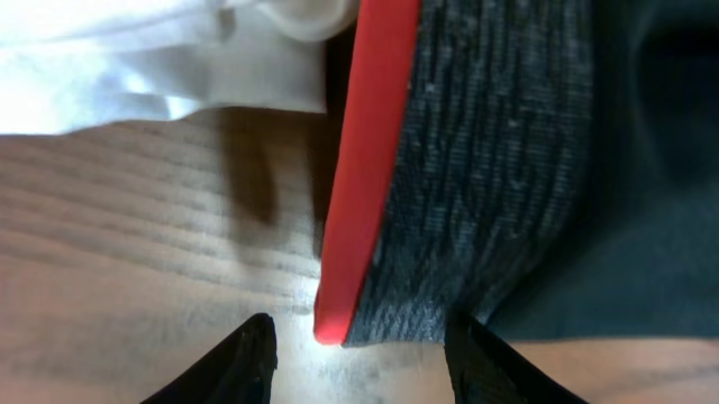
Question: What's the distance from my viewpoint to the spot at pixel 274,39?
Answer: 8.4 cm

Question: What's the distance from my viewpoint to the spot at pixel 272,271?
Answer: 12.5 cm

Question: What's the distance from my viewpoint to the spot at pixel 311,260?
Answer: 12.6 cm

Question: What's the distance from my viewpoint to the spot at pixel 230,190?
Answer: 11.4 cm

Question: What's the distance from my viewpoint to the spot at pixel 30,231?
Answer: 10.8 cm

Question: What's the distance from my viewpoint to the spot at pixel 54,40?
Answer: 6.0 cm

